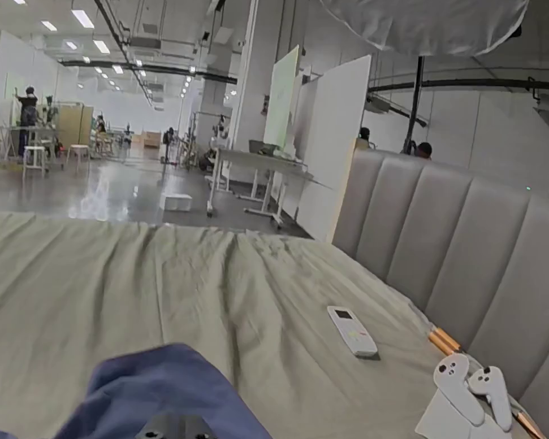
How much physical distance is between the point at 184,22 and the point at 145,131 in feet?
9.767

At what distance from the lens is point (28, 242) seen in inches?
21.91

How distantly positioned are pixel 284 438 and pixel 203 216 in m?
3.030

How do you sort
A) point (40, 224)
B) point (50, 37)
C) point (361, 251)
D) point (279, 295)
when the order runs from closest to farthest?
point (279, 295), point (40, 224), point (361, 251), point (50, 37)

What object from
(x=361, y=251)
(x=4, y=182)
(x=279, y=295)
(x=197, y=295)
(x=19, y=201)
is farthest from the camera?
(x=4, y=182)

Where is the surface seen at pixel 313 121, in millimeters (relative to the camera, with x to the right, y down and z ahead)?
(475, -1099, 3598)

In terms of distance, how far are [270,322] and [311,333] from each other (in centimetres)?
7.2

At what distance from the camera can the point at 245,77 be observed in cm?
558.5

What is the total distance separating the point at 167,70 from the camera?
256.35 inches

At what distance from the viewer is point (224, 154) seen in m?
3.282

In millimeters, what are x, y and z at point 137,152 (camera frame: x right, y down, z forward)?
(-2774, -1493, 6242)

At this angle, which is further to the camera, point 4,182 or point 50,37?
point 50,37

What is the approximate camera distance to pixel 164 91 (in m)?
6.602

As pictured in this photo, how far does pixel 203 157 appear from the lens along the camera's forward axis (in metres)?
6.816

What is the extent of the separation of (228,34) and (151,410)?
7.711 meters

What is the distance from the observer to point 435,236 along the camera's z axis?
2.376 feet

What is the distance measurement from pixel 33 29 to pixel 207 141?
16.769 ft

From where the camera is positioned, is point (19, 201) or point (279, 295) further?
point (19, 201)

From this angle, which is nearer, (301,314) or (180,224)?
(301,314)

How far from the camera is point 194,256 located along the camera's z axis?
71.5cm

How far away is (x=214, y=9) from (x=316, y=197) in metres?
5.737

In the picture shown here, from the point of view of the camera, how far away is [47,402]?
219 millimetres

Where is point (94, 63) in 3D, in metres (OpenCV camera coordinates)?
(-3.722, -3.748, 6.009)
